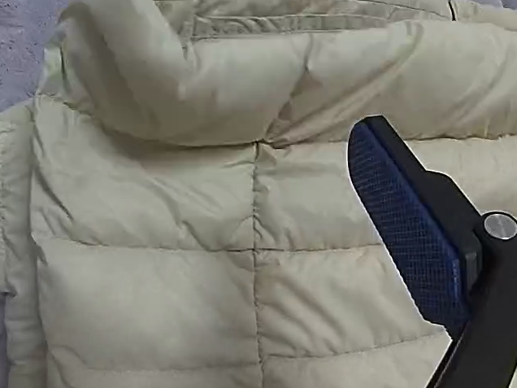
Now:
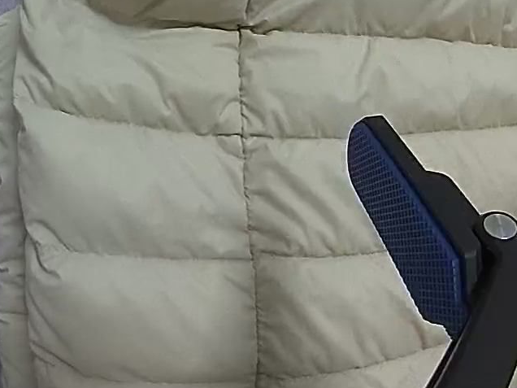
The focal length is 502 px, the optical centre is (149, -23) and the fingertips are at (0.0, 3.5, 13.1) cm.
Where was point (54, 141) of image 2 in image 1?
[75, 275]
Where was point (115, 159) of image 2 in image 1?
[133, 288]
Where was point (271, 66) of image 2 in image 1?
[288, 184]
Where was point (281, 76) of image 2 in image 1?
[297, 194]
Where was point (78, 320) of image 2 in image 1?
out of view
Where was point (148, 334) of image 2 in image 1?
out of view
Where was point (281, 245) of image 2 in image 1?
[288, 349]
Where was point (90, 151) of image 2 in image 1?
[110, 282]
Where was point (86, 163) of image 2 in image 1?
[106, 294]
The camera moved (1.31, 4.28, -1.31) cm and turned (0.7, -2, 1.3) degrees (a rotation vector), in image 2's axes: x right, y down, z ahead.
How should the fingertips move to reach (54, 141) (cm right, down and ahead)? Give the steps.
Match in image 1: (75, 275)
Lens distortion: too large to triangulate
Depth by eye ≈ 16.2 cm
Right of the camera ≈ -3.2 cm
Down from the camera ≈ 5.6 cm
From the fingertips = (right, down, depth) - fingertips = (-3.2, 5.6, 16.2) - (0.0, 3.5, 13.1) = (-3.2, 2.1, 3.1) cm
If I closed now, would that point be between the fingertips? no
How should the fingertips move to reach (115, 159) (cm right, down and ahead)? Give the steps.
Match in image 1: (133, 288)
Lens distortion: too large to triangulate
Depth by eye ≈ 16.3 cm
Right of the camera ≈ -1.2 cm
Down from the camera ≈ 6.2 cm
From the fingertips = (right, down, depth) - fingertips = (-1.2, 6.2, 16.3) - (0.0, 3.5, 13.1) = (-1.2, 2.7, 3.2) cm
If I closed now, would that point be between the fingertips? no
